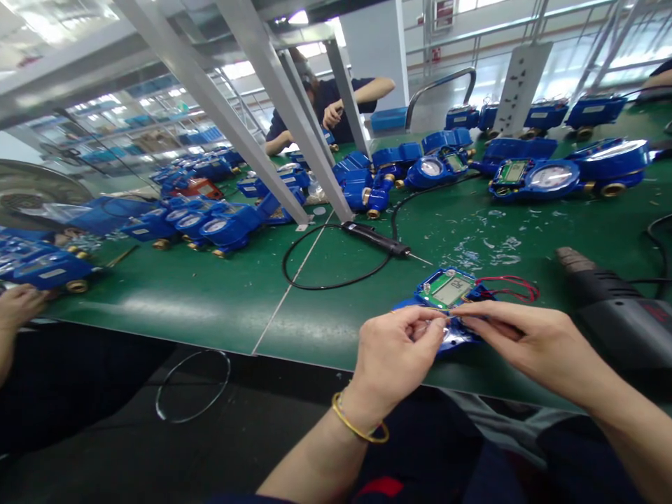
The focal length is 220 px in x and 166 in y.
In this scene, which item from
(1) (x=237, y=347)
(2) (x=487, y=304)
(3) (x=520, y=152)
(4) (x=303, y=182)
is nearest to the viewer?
(2) (x=487, y=304)

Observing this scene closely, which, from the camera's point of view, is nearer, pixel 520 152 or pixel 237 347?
pixel 237 347

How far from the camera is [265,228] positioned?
2.288 feet

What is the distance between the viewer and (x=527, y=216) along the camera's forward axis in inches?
16.51

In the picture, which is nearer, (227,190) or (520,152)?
(520,152)

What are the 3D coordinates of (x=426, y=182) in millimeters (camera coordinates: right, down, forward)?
(244, -249, 568)

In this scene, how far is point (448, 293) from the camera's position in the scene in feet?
0.81

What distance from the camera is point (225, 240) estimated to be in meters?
0.60

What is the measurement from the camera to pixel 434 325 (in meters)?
0.20

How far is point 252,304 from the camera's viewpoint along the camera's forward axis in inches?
18.79

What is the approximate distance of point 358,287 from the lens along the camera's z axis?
0.43m

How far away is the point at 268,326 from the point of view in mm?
427

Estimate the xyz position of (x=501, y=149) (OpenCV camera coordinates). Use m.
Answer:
(0.406, -0.338, 0.494)

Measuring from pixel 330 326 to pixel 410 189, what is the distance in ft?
1.71

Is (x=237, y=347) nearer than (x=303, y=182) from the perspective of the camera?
Yes

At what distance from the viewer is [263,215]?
66.2cm

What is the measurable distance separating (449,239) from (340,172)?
40.2 centimetres

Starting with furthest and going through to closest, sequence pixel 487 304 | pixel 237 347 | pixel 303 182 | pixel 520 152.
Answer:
pixel 303 182 → pixel 520 152 → pixel 237 347 → pixel 487 304

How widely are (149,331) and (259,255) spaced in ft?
0.96

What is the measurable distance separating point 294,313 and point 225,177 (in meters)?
0.99

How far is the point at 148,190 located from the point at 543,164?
141.4 cm

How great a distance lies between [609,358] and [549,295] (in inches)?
4.41

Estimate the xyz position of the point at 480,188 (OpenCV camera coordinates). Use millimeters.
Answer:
(391, -230, 548)
